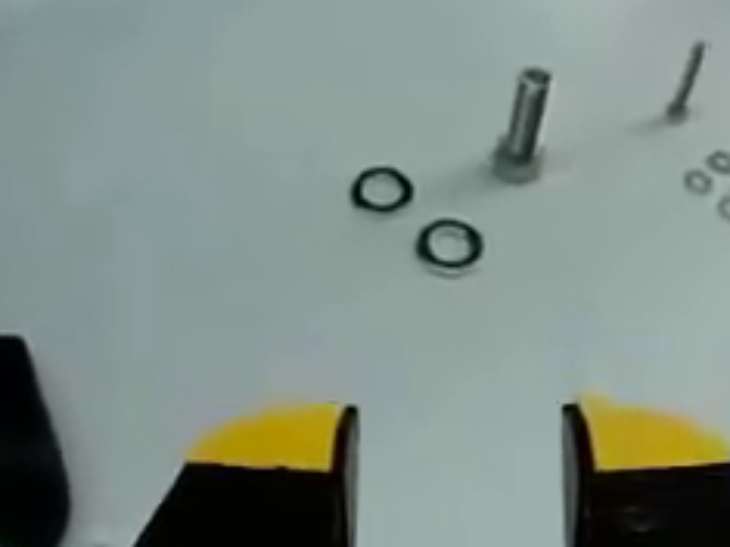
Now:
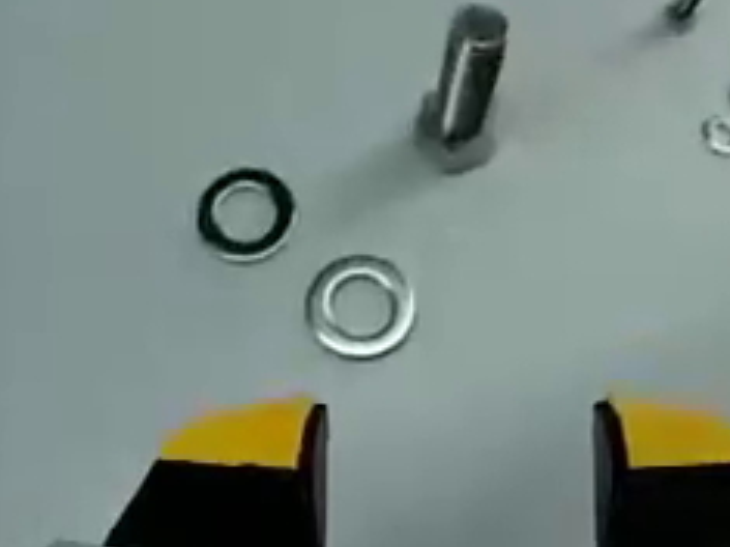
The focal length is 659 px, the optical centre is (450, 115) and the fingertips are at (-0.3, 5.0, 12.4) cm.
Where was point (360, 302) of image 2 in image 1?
[451, 245]
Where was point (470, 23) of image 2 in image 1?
[528, 77]
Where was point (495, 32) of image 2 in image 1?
[542, 81]
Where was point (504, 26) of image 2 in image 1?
[548, 78]
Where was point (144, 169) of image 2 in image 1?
[301, 162]
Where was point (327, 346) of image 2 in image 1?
[428, 267]
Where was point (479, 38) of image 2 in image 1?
[533, 83]
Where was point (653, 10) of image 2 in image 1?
[662, 107]
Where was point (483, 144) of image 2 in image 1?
[536, 164]
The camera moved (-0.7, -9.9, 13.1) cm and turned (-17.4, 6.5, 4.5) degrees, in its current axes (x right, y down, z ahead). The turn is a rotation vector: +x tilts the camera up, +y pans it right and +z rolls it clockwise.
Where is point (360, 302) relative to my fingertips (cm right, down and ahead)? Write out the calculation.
Same point in image 1: (451, 245)
Lens distortion: small
With the camera's turn undone = (451, 245) rotated by (17.4, -6.5, -4.5) degrees = (378, 46)
Shift in y = 46 − 302 = -256 px
Pixels from centre = 46 − 115 = -69 px
Depth = (focal length × move down − pixels from centre × move ahead) / shift = (659 × (-9.9) − (-69) × 13.1) / (-256) = (-6524.1 − (-903.9)) / (-256) = -5620.2 / (-256) = 22.0 cm
Right of the camera ≈ -3.1 cm
Down from the camera ≈ 6.5 cm
From the fingertips = (right, down, depth) − fingertips = (-3.1, 6.5, 22.0) − (-0.3, 5.0, 12.4) = (-2.8, 1.5, 9.6) cm
Would closing now pinch that exact spot? no
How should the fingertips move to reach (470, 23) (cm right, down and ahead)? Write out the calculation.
Same point in image 1: (528, 77)
Lens distortion: small
With the camera's turn undone = (528, 77) rotated by (17.4, -6.5, -4.5) degrees = (443, -137)
Shift in y = -137 − 23 = -160 px
Pixels from centre = -137 − 115 = -252 px
Depth = (focal length × move down − pixels from centre × move ahead) / shift = (659 × (-9.9) − (-252) × 13.1) / (-160) = (-6524.1 − (-3301.2)) / (-160) = -3222.9 / (-160) = 20.1 cm
Right of the camera = (x − centre x) × depth / focal length = (470 − 450) × 20.1 / 659 = 0.6 cm
Down from the camera = (y − centre y) × depth / focal length = (23 − 115) × 20.1 / 659 = -2.8 cm
From the fingertips = (right, down, depth) − fingertips = (0.6, -2.8, 20.1) − (-0.3, 5.0, 12.4) = (0.9, -7.8, 7.7) cm
Would closing now pinch that exact spot? no
